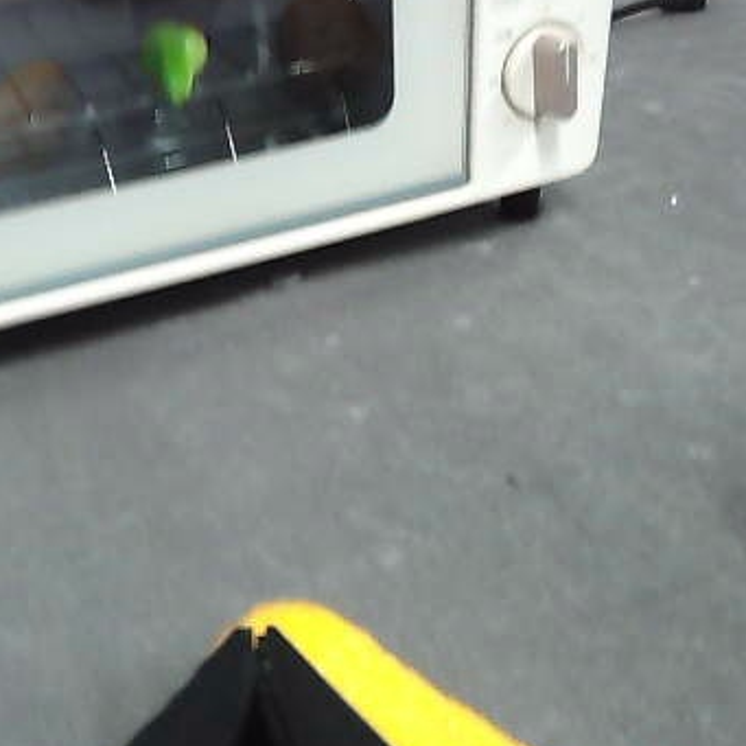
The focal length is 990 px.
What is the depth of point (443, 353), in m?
0.397
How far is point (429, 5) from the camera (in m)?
0.387
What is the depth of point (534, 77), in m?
0.414
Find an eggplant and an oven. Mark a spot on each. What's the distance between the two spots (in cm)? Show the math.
Eggplant: pixel (178, 55), depth ≈ 37.7 cm
Oven: pixel (86, 252), depth ≈ 39.7 cm
Difference in the image plane ≈ 8.0 cm
Depth difference = 39.7 - 37.7 = 2.0 cm
Total distance = √(difference in the image plane² + depth difference²) = √(8.0² + 2.0²) = 8.2 cm
